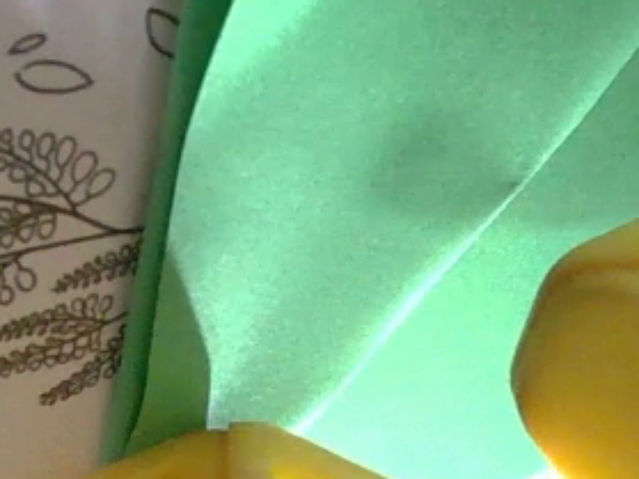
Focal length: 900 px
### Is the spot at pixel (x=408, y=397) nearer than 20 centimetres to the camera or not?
yes

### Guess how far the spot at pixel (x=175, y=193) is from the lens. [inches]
3.0 inches

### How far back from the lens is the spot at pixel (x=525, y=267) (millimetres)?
123 millimetres

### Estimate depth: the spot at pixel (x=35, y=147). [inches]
2.6 inches

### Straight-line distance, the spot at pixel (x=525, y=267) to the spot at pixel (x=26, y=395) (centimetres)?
7.1 centimetres

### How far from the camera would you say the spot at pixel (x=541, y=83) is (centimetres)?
10.2 centimetres

